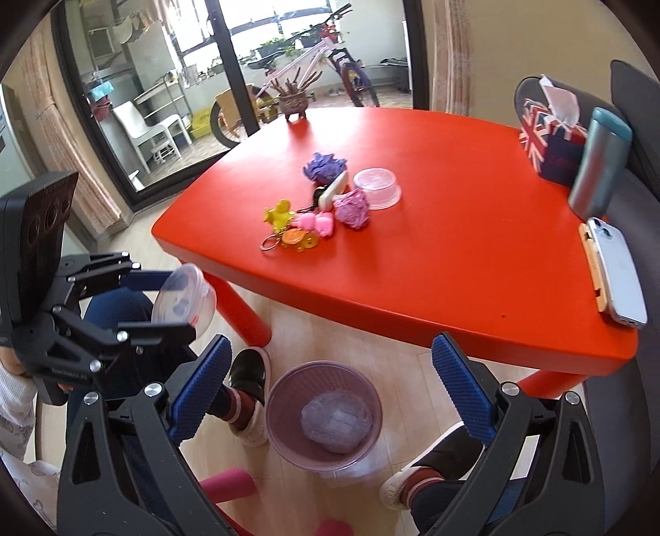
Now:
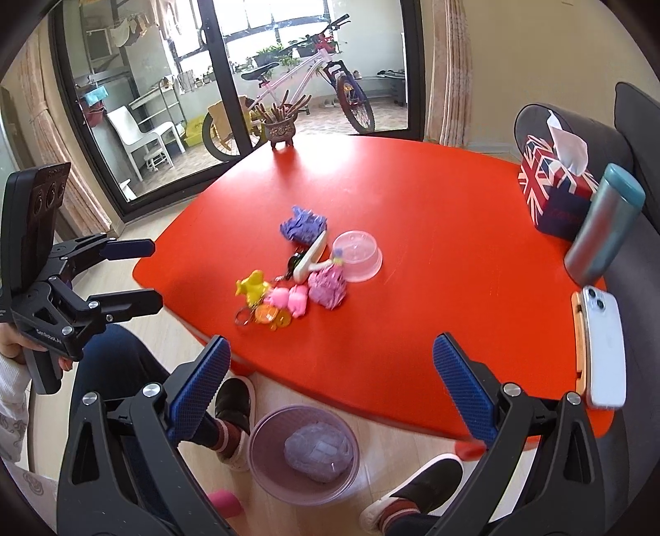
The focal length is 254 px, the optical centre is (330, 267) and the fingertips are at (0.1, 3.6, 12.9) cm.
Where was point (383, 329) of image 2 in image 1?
[406, 245]
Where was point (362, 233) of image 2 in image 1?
[381, 170]
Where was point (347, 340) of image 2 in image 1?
[373, 254]
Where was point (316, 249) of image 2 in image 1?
[339, 184]
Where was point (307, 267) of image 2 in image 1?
[331, 198]
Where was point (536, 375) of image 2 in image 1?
[556, 292]
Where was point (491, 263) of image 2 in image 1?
[500, 199]
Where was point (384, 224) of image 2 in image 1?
[399, 170]
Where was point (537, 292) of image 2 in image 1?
[546, 223]
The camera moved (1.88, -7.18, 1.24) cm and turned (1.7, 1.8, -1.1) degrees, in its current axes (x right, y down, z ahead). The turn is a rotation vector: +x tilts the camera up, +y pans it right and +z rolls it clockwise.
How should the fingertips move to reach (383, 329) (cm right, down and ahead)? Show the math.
Same point in image 1: (406, 245)
Lens distortion: small
Without the rotation = (406, 245) rotated by (-1.7, -1.8, 1.1) degrees = (398, 254)
Parallax in y = 254 - 329 = -75 px
Pixels from centre = 254 - 267 = -13 px
Depth = (focal length × move down - pixels from centre × move ahead) / parallax = (254 × (-7.18) - (-13) × 1.24) / (-75) = (-1823.72 - (-16.12)) / (-75) = -1807.6 / (-75) = 24.1 cm
Right of the camera ≈ 5.2 cm
Down from the camera ≈ 6.0 cm
From the fingertips = (right, down, depth) - fingertips = (5.2, 6.0, 24.1) - (0.1, 3.6, 12.9) = (5.1, 2.4, 11.2) cm
Between the fingers? no
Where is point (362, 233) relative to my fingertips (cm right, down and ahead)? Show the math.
Same point in image 1: (381, 170)
Lens distortion: too large to triangulate
Depth by eye ≈ 28.7 cm
Right of the camera = (x - centre x) × depth / focal length = (362 - 330) × 28.7 / 254 = 3.6 cm
Down from the camera = (y - centre y) × depth / focal length = (233 - 267) × 28.7 / 254 = -3.8 cm
From the fingertips = (right, down, depth) - fingertips = (3.6, -3.8, 28.7) - (0.1, 3.6, 12.9) = (3.5, -7.4, 15.8) cm
Between the fingers? no
